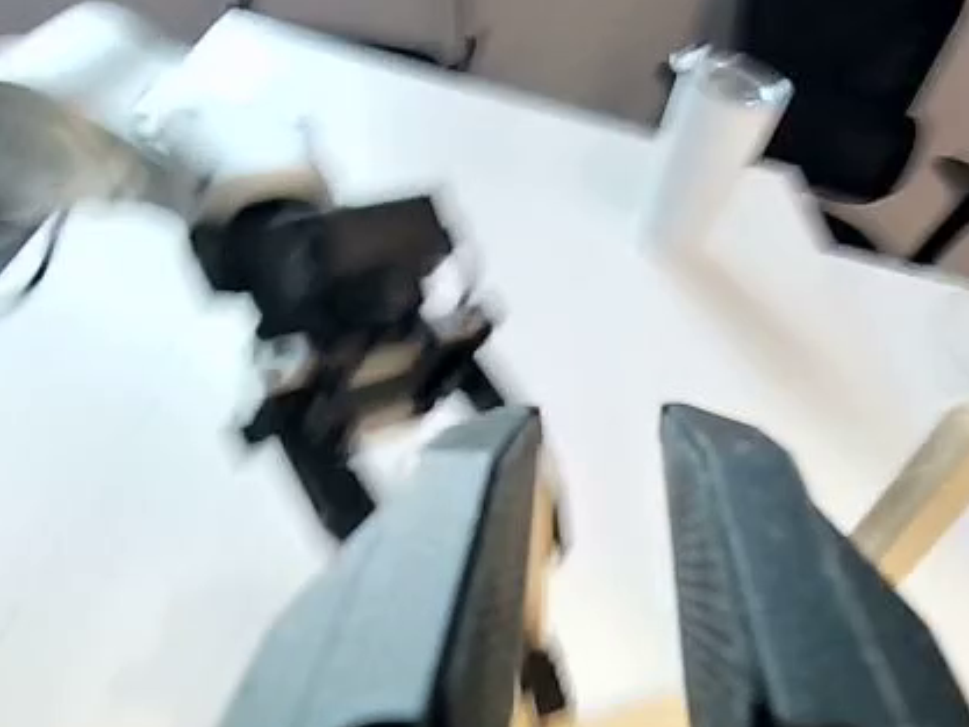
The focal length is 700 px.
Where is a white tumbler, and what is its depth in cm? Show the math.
Pixel: (726, 101)
Edges: (655, 141), (748, 163)
Size in pixels = √((748 - 655)² + (163 - 141)²) = 96 px
Physical size ≈ 8.3 cm
Depth = focal length · physical size / size in pixels = 700 · 8.3 / 96 = 60.5 cm
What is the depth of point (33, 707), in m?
0.30
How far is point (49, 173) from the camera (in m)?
0.30
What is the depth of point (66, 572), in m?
0.34
